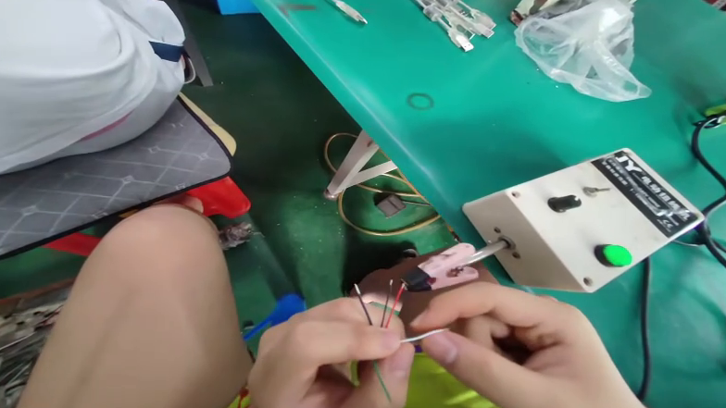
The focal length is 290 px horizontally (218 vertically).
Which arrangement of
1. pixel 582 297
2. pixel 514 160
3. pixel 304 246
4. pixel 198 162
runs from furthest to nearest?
pixel 304 246 > pixel 198 162 > pixel 514 160 > pixel 582 297

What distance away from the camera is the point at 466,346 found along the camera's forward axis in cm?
16.4

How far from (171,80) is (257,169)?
68.7 centimetres

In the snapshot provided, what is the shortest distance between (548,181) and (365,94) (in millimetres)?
199

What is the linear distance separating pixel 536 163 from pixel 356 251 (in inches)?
32.79

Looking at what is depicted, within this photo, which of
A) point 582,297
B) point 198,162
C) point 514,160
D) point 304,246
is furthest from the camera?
point 304,246

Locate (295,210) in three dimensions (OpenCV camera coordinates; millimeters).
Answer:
(-233, 22, 1043)

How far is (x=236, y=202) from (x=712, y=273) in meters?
1.003

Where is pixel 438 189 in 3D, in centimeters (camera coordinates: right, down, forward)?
(6.8, -1.8, 26.3)

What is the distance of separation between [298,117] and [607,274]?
44.29 inches

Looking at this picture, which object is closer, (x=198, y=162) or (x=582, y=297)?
(x=582, y=297)

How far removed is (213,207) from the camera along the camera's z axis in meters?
0.880

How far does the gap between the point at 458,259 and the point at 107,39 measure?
49.0 cm

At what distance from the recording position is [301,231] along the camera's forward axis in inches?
39.98

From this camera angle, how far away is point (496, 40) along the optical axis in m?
0.364

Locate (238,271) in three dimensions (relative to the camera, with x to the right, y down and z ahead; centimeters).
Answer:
(-38.3, 26.4, 98.4)

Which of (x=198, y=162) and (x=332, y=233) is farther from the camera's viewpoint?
(x=332, y=233)

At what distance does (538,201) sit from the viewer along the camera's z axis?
0.664ft

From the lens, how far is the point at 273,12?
0.292 metres

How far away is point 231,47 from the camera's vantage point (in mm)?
1062

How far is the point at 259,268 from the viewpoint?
98.0cm

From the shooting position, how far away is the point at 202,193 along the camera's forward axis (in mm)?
815

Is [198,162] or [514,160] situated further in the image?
[198,162]
